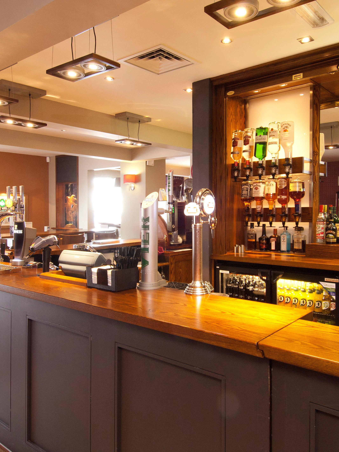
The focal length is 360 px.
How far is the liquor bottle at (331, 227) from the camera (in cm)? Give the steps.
Endpoints: (330, 206), (330, 243)
Real size ≈ 30.1 cm
Size in pixels = 243 - 206 = 37 px
Depth = focal length * real size / size in pixels = 360 * 30.1 / 37 = 292.9 cm
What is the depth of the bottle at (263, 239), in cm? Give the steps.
Endpoints: (263, 223), (263, 251)
Real size ≈ 26.2 cm
Size in pixels = 251 - 223 = 28 px
Depth = focal length * real size / size in pixels = 360 * 26.2 / 28 = 336.9 cm
